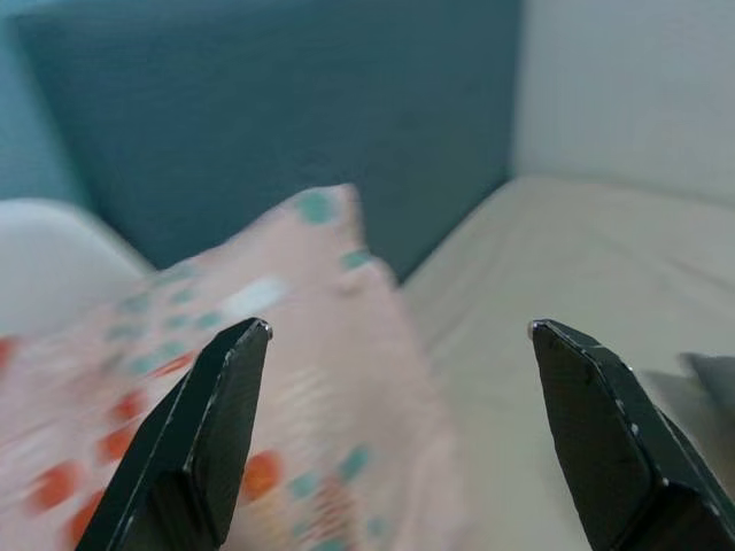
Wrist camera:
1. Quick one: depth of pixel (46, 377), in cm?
It's about 30 centimetres away.
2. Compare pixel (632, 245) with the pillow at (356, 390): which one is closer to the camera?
Pretty sure it's the pillow at (356, 390).
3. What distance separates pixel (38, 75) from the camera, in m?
About 0.36 metres.
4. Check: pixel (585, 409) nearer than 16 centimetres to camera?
yes
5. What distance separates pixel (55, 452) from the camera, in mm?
Roughly 272 millimetres.
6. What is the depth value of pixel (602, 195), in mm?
Approximately 928 millimetres.
